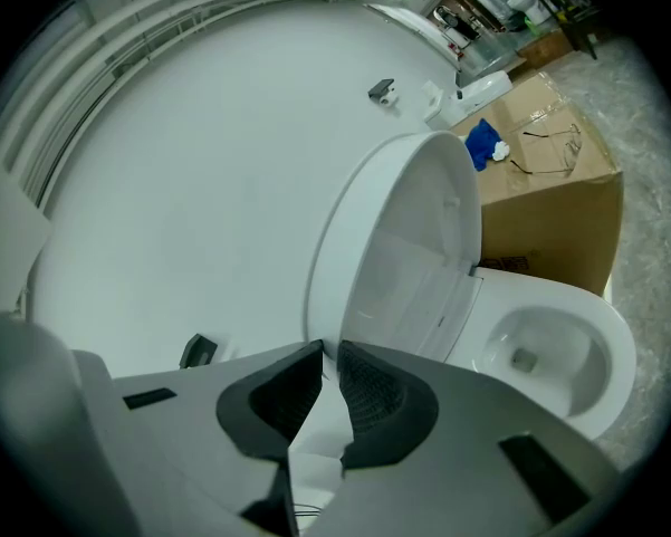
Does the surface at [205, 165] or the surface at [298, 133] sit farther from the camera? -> The surface at [298, 133].
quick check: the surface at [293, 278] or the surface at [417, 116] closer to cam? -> The surface at [293, 278].
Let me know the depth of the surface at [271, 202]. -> 24.3 in.
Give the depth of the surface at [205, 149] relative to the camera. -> 20.1 in.
